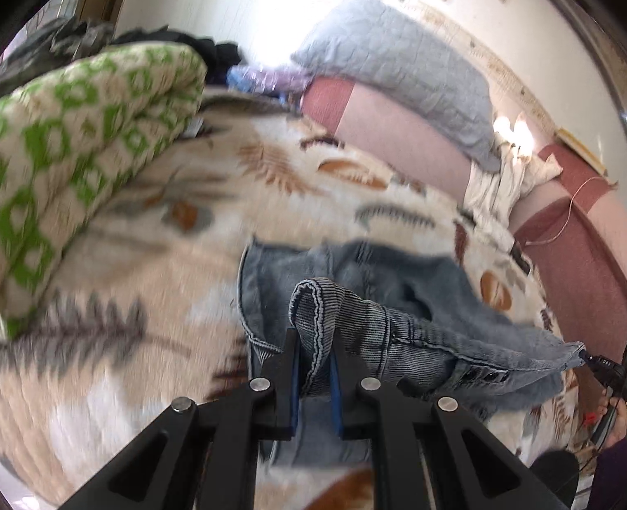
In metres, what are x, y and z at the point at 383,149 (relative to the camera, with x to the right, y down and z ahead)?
(0.181, -0.274, 0.594)

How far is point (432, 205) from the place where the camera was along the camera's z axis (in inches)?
22.31

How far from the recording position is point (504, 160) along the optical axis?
0.58 metres

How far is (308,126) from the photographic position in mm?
529

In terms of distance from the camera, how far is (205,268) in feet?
0.64

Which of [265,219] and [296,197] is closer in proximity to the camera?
[265,219]

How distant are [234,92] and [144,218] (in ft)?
1.19

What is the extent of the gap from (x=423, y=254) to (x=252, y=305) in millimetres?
314

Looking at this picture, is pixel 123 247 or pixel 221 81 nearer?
pixel 123 247

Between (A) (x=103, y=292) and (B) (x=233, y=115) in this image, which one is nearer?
(A) (x=103, y=292)

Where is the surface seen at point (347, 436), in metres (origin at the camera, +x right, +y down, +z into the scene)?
(0.010, 0.054, 0.061)

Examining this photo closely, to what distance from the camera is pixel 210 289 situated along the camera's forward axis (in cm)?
18.5

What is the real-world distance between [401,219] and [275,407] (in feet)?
1.37

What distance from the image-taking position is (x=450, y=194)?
0.65m

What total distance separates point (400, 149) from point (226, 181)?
0.48 m

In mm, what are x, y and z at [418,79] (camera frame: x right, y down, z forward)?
(261, -441, 479)

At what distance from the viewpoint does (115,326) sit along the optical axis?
0.13 m

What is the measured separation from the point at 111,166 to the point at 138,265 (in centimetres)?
12.0

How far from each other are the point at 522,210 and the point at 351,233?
858mm

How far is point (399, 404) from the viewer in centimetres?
6.5

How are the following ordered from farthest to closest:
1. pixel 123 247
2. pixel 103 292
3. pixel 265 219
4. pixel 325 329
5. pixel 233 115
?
pixel 233 115
pixel 265 219
pixel 123 247
pixel 103 292
pixel 325 329

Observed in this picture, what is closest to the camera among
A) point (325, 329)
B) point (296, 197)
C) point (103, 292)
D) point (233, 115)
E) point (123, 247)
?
point (325, 329)

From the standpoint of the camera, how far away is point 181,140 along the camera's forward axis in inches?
12.71
